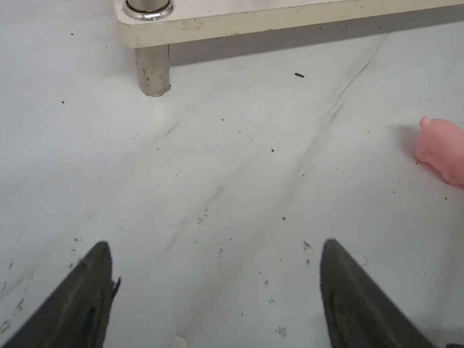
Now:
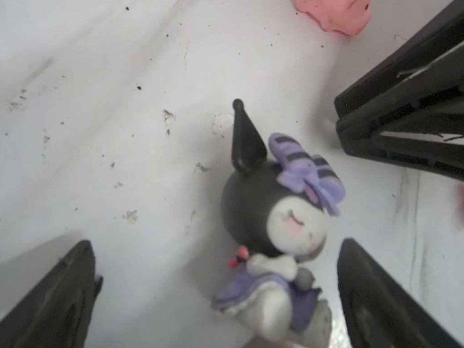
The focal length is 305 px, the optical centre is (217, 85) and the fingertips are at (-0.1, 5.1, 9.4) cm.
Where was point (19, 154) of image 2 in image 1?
[203, 259]
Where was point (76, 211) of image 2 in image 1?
[242, 316]
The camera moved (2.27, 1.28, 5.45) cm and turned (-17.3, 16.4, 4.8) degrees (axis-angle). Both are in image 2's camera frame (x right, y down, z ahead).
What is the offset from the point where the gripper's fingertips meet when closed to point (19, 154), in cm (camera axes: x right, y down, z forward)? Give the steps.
Same point in image 1: (203, 259)
Lens distortion: small
Corrected for the turn = (203, 259) rotated by (17.3, -16.4, -4.8) degrees = (129, 161)
Shift in x = 129 − 19 = 110 px
Pixels from centre = 129 − 217 = -88 px
Depth = (focal length × move right − pixels from centre × move ahead) / shift = (305 × 2.27 − (-88) × 5.45) / 110 = (692.35 − (-479.6)) / 110 = 1171.95 / 110 = 10.7 cm
Right of the camera = (x − centre x) × depth / focal length = (19 − 217) × 10.7 / 305 = -6.9 cm
Down from the camera = (y − centre y) × depth / focal length = (154 − 85) × 10.7 / 305 = 2.4 cm
Offset = (right, down, depth) − fingertips = (-6.9, 2.4, 10.7) − (-0.1, 5.1, 9.4) = (-6.8, -2.7, 1.3) cm
Between the fingers? no
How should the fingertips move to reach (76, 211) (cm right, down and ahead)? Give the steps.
Same point in image 1: (242, 316)
Lens distortion: small
Corrected for the turn = (242, 316) rotated by (17.3, -16.4, -4.8) degrees = (169, 197)
Shift in x = 169 − 76 = 93 px
Pixels from centre = 169 − 217 = -48 px
Depth = (focal length × move right − pixels from centre × move ahead) / shift = (305 × 2.27 − (-48) × 5.45) / 93 = (692.35 − (-261.6)) / 93 = 953.95 / 93 = 10.3 cm
Right of the camera ≈ -4.8 cm
Down from the camera ≈ 4.0 cm
Offset = (right, down, depth) − fingertips = (-4.8, 4.0, 10.3) − (-0.1, 5.1, 9.4) = (-4.7, -1.1, 0.9) cm
Between the fingers? maybe
